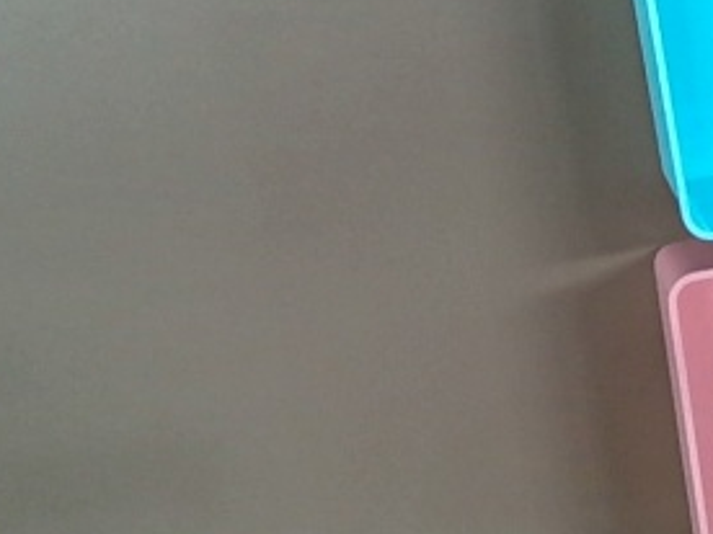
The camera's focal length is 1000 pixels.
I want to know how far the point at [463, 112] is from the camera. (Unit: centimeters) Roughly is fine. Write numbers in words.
fifty-six centimetres
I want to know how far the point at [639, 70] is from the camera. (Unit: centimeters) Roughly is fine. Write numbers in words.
fifty-four centimetres
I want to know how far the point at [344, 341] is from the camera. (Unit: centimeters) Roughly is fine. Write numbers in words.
sixty centimetres
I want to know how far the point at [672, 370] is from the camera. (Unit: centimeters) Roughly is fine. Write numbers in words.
fifty-six centimetres
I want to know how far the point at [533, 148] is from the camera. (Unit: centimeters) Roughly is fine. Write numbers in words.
fifty-six centimetres
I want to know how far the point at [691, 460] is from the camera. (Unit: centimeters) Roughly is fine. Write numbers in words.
fifty-two centimetres
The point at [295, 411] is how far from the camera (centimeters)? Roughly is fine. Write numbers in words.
sixty-two centimetres
